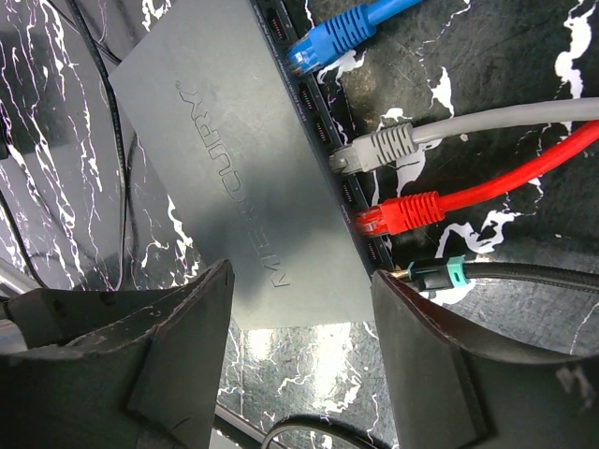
- Can you tell me the distance from the gripper's fingers to the port seen at x=275, y=25? No need to be exact. Write numbers in words.
- ten centimetres
- How far ahead of your fingertips is the blue plug, counting only the way the gripper faces? No need to be exact. Write numbers in words.
- six centimetres
